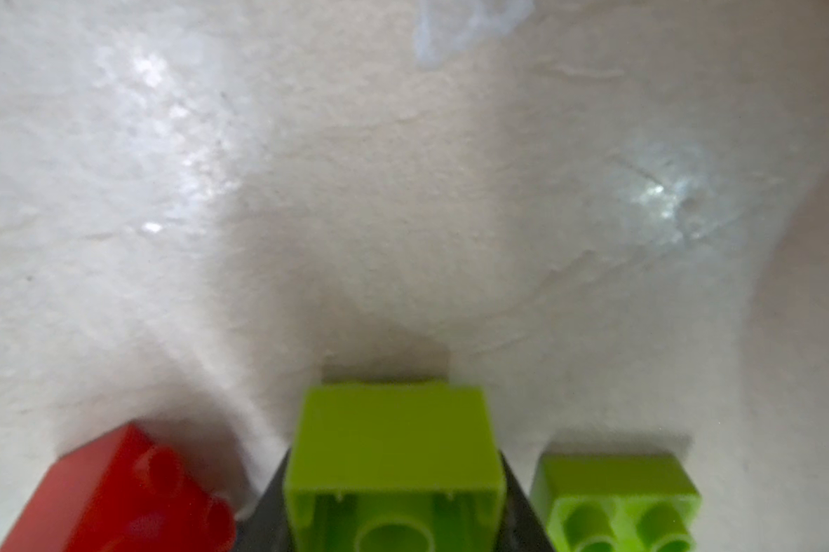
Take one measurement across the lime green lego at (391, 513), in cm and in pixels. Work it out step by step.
True span ≈ 3.2 cm
Edges: (287, 513), (501, 513)
Apparent span = 501 - 287 = 214 px
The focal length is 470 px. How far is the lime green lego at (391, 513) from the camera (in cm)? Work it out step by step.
Depth = focal length × true span / apparent span = 470 × 3.2 / 214 = 7.0 cm
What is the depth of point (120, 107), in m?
0.067
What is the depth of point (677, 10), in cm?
6.8
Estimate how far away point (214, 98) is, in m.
0.068
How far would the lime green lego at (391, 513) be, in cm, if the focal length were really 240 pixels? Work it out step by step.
Depth = focal length × true span / apparent span = 240 × 3.2 / 214 = 3.6 cm
